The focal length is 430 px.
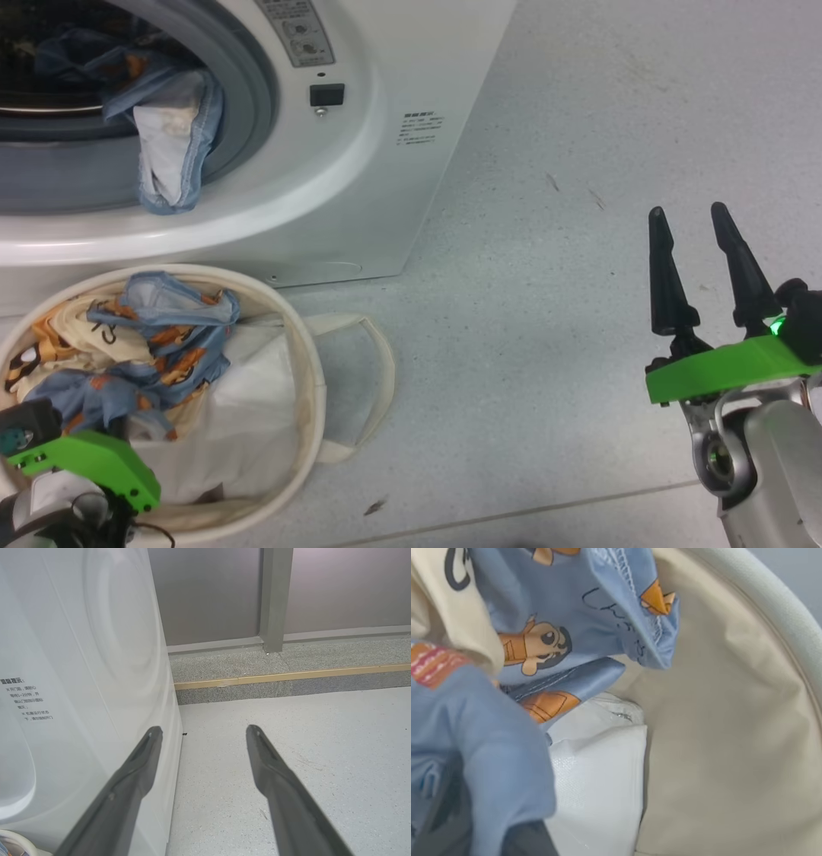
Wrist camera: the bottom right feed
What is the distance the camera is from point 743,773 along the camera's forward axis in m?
0.22

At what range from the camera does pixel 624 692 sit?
10.85 inches

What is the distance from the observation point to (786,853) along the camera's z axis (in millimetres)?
201

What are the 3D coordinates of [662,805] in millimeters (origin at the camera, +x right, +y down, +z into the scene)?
(25, 58, 253)

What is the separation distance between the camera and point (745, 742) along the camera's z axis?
0.718 feet

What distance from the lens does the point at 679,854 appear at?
0.24 meters

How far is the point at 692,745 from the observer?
244 millimetres

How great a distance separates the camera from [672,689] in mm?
243

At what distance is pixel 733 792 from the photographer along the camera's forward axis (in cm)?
22.5

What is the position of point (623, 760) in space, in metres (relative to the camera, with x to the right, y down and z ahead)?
(0.003, 0.037, 0.275)

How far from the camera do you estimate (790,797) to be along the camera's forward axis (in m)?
0.20

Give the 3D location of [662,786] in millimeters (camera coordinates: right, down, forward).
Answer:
(25, 48, 258)
